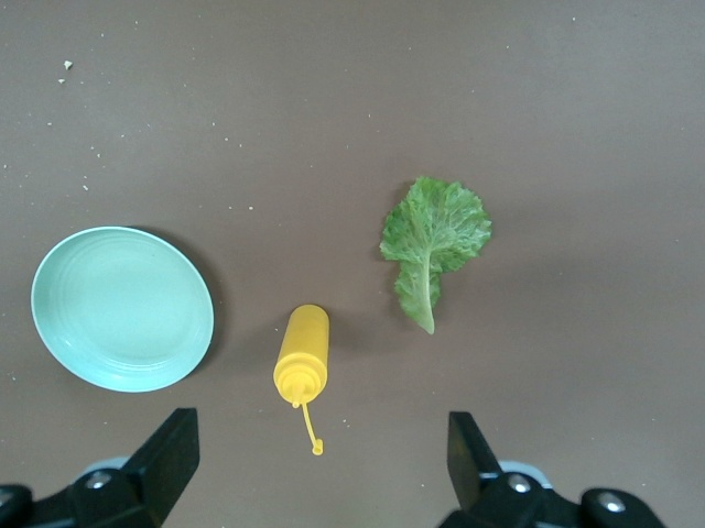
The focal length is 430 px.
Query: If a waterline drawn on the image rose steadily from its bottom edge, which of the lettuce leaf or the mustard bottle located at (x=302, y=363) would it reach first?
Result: the mustard bottle
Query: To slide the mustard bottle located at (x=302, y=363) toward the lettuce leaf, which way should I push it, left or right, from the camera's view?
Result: right
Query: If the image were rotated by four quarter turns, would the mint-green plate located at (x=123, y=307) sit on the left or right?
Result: left
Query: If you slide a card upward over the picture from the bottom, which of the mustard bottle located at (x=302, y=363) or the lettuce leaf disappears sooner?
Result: the mustard bottle
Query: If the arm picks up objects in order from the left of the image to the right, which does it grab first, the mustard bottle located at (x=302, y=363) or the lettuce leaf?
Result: the mustard bottle
